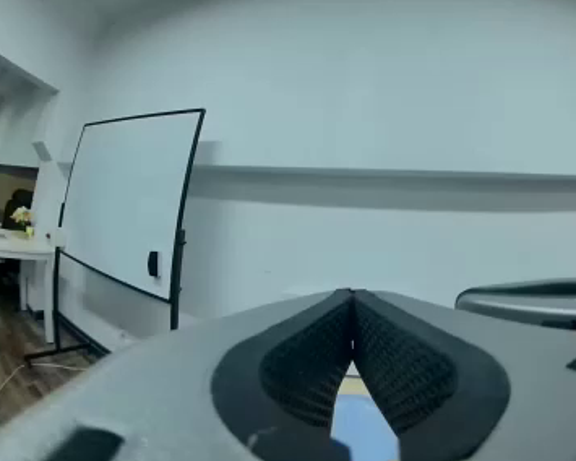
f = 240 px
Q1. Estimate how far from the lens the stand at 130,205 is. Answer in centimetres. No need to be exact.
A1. 121 centimetres.

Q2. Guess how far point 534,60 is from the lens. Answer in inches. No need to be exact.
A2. 25 inches.

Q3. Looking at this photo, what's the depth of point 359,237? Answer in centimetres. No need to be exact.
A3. 111 centimetres.

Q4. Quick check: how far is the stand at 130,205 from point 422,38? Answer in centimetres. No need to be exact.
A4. 174 centimetres.

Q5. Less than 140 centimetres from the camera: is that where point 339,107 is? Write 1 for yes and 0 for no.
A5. 1

